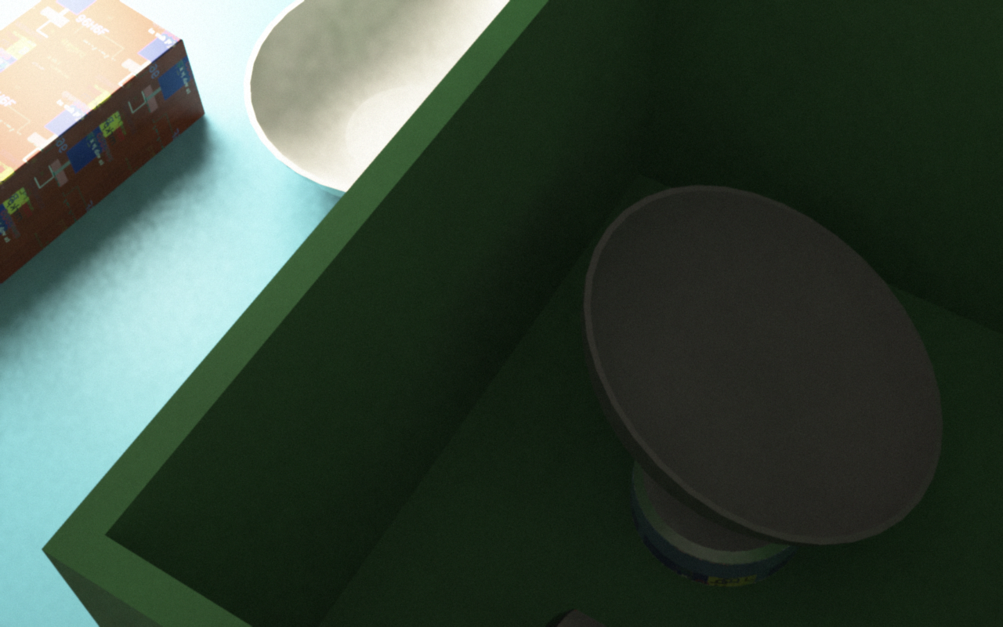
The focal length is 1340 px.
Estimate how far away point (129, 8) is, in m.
0.760
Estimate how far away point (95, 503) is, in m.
0.413
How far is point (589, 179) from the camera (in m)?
0.684
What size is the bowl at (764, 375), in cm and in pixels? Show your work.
Physical size: about 17.6 cm
Opposite edges: (612, 223), (905, 516)
Size in the image = sqrt((905 - 612)^2 + (516 - 223)^2) = 414 px
